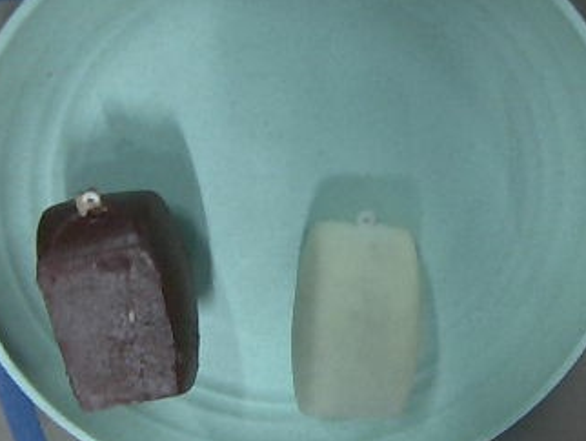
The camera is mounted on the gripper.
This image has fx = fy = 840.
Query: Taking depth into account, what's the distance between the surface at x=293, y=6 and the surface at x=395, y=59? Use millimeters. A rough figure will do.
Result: ~34 mm
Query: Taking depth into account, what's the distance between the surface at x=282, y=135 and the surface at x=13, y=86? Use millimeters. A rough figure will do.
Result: ~76 mm
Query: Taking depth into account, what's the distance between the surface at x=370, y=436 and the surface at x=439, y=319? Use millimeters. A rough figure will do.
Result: ~48 mm
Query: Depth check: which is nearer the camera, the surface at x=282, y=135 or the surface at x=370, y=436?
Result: The surface at x=282, y=135
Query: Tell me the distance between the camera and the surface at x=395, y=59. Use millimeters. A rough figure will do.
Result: ~250 mm
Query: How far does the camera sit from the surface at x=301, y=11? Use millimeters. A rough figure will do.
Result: ~243 mm
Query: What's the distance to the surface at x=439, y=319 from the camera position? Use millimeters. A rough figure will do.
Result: ~292 mm
